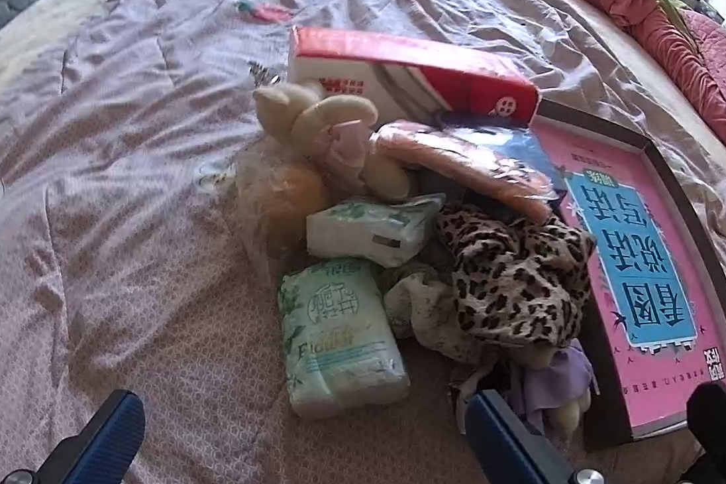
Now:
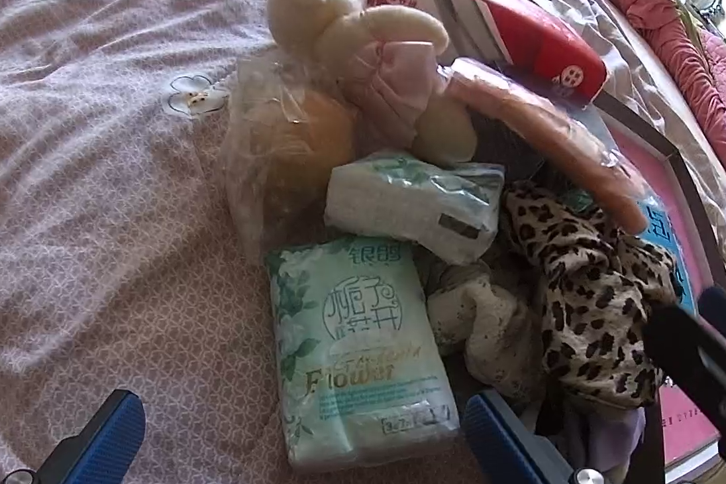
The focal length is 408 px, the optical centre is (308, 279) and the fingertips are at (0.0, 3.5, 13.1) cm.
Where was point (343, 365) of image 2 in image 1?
[319, 338]
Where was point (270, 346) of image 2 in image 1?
[281, 339]
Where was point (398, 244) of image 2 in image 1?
[357, 261]
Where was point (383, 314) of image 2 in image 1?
[345, 305]
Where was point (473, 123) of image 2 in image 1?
[403, 169]
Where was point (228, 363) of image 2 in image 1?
[253, 352]
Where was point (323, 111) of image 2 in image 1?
[299, 179]
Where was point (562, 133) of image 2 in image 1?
[461, 163]
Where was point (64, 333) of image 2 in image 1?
[143, 340]
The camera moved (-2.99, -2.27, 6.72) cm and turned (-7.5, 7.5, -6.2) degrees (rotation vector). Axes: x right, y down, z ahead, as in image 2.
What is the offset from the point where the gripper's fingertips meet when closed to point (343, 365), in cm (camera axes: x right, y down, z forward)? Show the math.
Same point in image 1: (319, 338)
Lens distortion: small
Corrected for the turn = (319, 338) rotated by (7.5, -7.5, 6.2) degrees = (262, 282)
Parallax in y = 282 - 365 = -83 px
Pixels from centre = 282 - 279 = 3 px
Depth = (focal length * move down - pixels from centre * move ahead) / parallax = (408 * (-2.27) - 3 * 6.72) / (-83) = (-926.16 - 20.16) / (-83) = -946.32 / (-83) = 11.4 cm
Right of the camera = (x - centre x) * depth / focal length = (343 - 308) * 11.4 / 408 = 1.0 cm
Down from the camera = (y - centre y) * depth / focal length = (365 - 279) * 11.4 / 408 = 2.4 cm
From the fingertips = (right, down, depth) - fingertips = (1.0, 2.4, 11.4) - (0.0, 3.5, 13.1) = (1.0, -1.1, -1.7) cm
Is that point where the fingertips would close? maybe
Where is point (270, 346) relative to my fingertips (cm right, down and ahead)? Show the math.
Same point in image 1: (281, 339)
Lens distortion: small
Corrected for the turn = (281, 339) rotated by (7.5, -7.5, 6.2) degrees = (224, 280)
Parallax in y = 280 - 346 = -66 px
Pixels from centre = 280 - 279 = 1 px
Depth = (focal length * move down - pixels from centre * move ahead) / parallax = (408 * (-2.27) - 1 * 6.72) / (-66) = (-926.16 - 6.72) / (-66) = -932.88 / (-66) = 14.1 cm
Right of the camera = (x - centre x) * depth / focal length = (270 - 308) * 14.1 / 408 = -1.3 cm
Down from the camera = (y - centre y) * depth / focal length = (346 - 279) * 14.1 / 408 = 2.3 cm
From the fingertips = (right, down, depth) - fingertips = (-1.3, 2.3, 14.1) - (0.0, 3.5, 13.1) = (-1.3, -1.2, 1.0) cm
Is that point where the fingertips would close? maybe
